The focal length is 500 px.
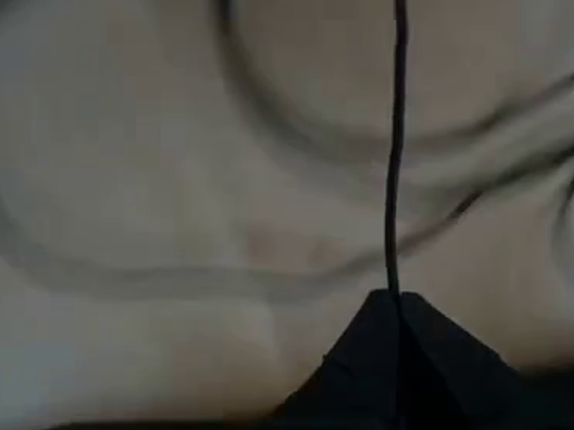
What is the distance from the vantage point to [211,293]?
181 millimetres

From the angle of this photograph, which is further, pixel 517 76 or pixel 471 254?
pixel 471 254

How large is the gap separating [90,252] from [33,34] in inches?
2.74

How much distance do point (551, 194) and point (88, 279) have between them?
0.508 feet

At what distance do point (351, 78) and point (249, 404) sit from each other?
0.523 feet

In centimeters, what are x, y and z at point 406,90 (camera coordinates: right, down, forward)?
(3.2, -3.3, 13.1)

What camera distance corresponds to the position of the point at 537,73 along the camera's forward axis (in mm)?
127

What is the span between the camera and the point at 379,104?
13.4 cm

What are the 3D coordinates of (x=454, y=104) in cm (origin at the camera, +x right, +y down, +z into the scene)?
(4.6, -3.0, 13.3)

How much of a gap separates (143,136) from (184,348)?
0.095 m

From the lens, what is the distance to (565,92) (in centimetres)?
13.0

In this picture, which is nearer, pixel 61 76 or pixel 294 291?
pixel 61 76

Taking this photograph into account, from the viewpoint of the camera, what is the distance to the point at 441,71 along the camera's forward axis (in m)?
0.127

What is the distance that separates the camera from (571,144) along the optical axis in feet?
0.461

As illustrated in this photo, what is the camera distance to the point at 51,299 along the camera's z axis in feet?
0.600

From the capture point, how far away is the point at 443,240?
16.5 cm

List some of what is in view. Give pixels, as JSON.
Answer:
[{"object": "cord", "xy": [396, 132]}]

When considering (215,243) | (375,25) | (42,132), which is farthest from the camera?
(215,243)
